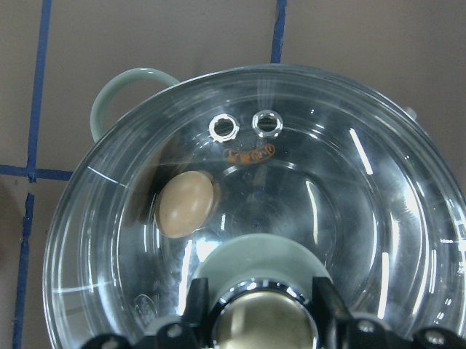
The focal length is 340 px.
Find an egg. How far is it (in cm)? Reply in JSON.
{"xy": [186, 198], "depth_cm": 26.5}
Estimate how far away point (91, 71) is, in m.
0.350
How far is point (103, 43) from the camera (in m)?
0.350
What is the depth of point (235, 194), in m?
0.286
